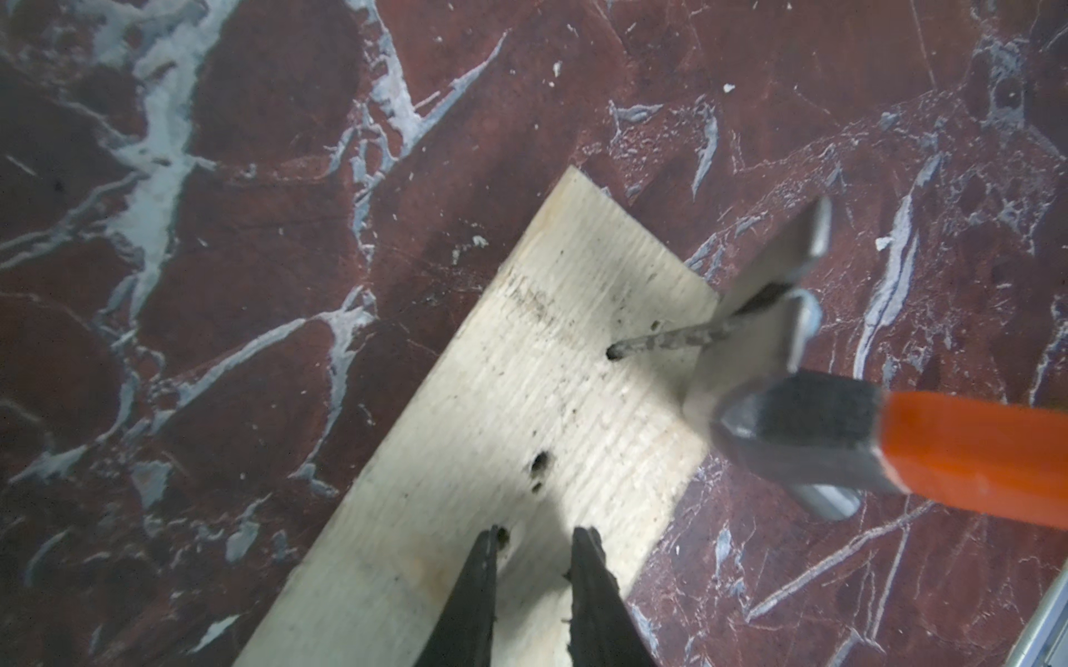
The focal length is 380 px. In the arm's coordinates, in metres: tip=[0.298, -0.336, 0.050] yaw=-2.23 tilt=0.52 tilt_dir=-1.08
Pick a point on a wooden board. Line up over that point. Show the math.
Wooden board: at (520, 433)
Where the gripper would land: (530, 536)
Gap right in the image ≈ -0.002 m
Gap up in the image ≈ 0.025 m
Image right, in the arm's axes = (cos(yaw), sin(yaw)) = (cos(-2.23), sin(-2.23)) = (-0.612, -0.790)
Image up, in the arm's axes = (-sin(yaw), cos(yaw)) = (0.790, -0.612)
Move = gap right · image right + gap up · image up = -0.002 · (-0.612, -0.790) + 0.025 · (0.790, -0.612) = (0.021, -0.014) m
Goal = tip + move = (0.298, -0.336) + (0.021, -0.014) = (0.319, -0.350) m
Length of the move = √(0.021² + (-0.014)²) = 0.025 m
Already lined up (within 0.02 m)? 0.025 ≥ 0.02, so no
